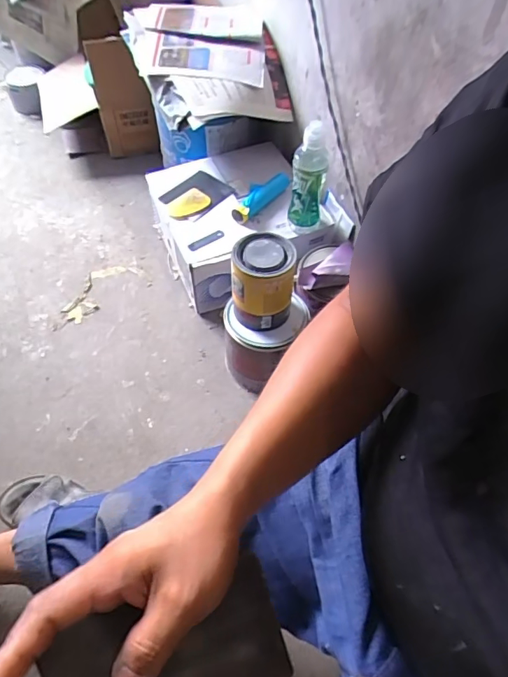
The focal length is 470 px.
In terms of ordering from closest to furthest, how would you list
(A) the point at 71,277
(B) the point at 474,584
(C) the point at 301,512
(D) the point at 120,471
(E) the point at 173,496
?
(B) the point at 474,584 → (C) the point at 301,512 → (E) the point at 173,496 → (D) the point at 120,471 → (A) the point at 71,277

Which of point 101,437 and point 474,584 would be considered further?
point 101,437

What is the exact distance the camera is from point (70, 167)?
4.620 ft

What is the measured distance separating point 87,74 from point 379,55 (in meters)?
0.931

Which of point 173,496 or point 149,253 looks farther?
point 149,253

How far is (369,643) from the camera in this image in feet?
1.307

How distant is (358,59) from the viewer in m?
0.828

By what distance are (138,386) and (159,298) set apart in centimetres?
23.5

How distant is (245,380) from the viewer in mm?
966

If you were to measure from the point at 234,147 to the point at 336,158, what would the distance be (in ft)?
0.939

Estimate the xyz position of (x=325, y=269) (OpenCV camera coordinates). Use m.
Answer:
(0.136, -0.131, 0.897)

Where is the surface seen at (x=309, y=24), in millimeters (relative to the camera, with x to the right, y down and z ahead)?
(112, -636, 957)

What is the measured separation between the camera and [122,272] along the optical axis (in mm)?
1175

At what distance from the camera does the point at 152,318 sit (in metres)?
1.082

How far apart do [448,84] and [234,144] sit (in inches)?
23.54

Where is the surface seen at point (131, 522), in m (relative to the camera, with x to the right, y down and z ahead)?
(-0.145, 0.219, 0.562)

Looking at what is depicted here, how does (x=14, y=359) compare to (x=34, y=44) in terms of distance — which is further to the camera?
(x=34, y=44)

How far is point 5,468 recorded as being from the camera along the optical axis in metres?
0.870

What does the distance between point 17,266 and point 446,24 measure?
3.362 feet

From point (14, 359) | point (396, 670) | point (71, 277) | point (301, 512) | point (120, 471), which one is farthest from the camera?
point (71, 277)

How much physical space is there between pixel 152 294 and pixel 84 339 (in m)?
0.189

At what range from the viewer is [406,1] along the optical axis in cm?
68.9

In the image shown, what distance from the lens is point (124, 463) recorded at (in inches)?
34.96
